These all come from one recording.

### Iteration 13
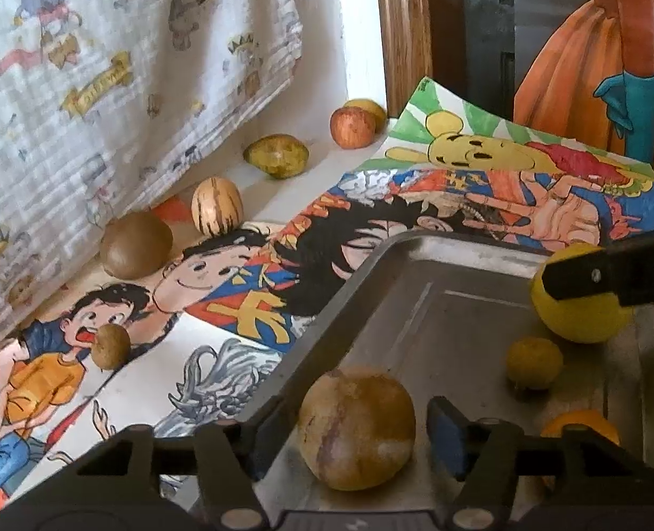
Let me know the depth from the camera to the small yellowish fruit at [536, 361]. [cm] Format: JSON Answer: {"answer_cm": 16.4}
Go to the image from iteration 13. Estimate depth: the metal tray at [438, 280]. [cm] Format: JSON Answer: {"answer_cm": 25.8}

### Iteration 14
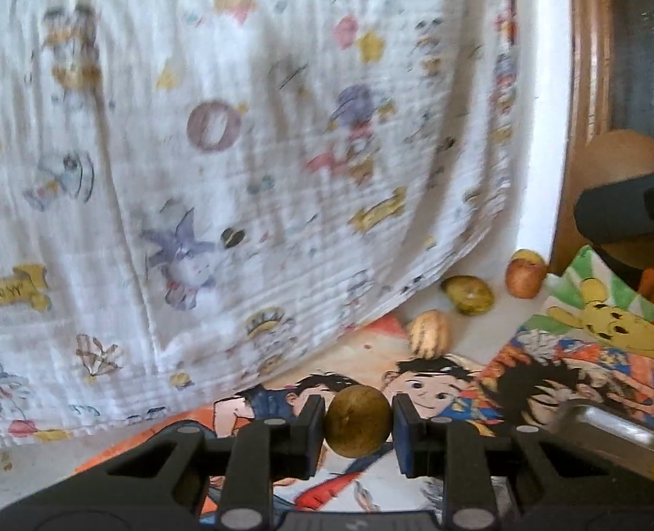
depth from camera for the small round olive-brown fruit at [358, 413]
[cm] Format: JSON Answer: {"answer_cm": 12.9}
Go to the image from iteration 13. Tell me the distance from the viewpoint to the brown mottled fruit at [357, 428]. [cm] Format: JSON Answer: {"answer_cm": 12.2}
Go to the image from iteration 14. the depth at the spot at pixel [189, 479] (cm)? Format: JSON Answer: {"answer_cm": 7.3}
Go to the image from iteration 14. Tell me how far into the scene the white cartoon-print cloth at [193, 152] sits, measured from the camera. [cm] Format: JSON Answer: {"answer_cm": 23.6}
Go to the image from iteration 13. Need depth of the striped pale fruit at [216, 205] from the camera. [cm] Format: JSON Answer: {"answer_cm": 33.8}
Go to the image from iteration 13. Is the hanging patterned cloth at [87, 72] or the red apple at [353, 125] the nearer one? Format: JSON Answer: {"answer": "hanging patterned cloth"}
